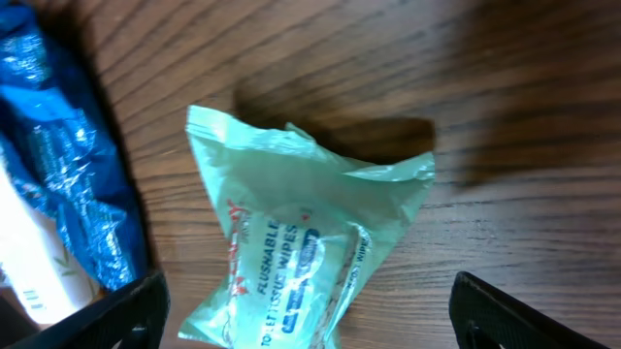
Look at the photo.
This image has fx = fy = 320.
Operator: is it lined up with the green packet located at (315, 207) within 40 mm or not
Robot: yes
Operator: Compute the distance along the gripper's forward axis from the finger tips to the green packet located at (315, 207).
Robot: 0.7 in
